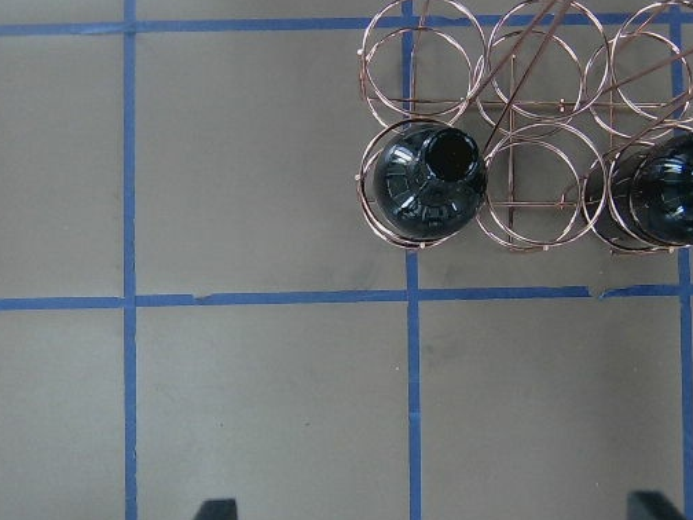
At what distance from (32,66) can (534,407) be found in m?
0.526

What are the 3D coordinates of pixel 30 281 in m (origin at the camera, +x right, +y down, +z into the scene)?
(-0.271, 0.019, 0.565)

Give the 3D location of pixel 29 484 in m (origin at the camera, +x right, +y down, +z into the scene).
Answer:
(-0.272, 0.194, 0.560)

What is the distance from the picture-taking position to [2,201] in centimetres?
56.8

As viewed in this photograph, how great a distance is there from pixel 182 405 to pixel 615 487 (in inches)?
15.00

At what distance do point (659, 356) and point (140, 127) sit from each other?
492 mm

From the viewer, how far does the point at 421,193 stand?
0.371 metres

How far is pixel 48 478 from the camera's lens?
0.559 meters

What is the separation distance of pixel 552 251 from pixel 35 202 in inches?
17.70

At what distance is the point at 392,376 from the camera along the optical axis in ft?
1.793

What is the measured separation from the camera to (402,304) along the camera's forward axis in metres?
0.548

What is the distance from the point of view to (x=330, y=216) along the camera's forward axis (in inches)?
21.79

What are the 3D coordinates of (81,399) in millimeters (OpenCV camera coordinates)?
(-227, 120, 560)

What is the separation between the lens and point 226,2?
0.563m

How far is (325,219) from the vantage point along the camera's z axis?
0.554 metres

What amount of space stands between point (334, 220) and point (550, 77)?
22.6cm

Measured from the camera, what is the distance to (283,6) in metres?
0.560

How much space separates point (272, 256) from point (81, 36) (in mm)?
253
